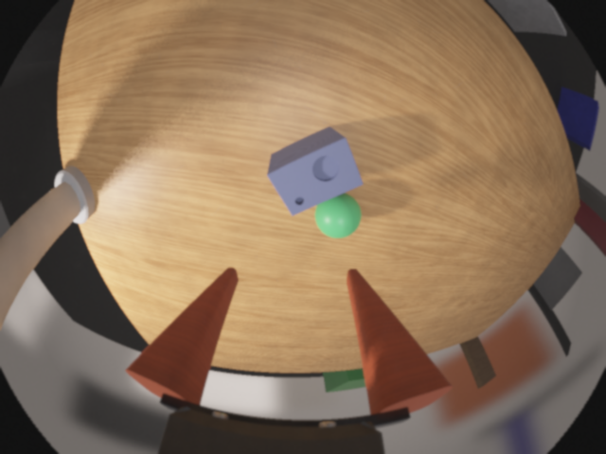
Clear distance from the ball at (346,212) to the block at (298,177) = 0.7 inches
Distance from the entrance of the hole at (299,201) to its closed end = 0.2 inches
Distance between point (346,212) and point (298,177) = 2.5 inches
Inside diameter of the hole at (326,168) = 0.8 inches
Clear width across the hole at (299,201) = 0.3 inches
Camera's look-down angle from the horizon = 54°
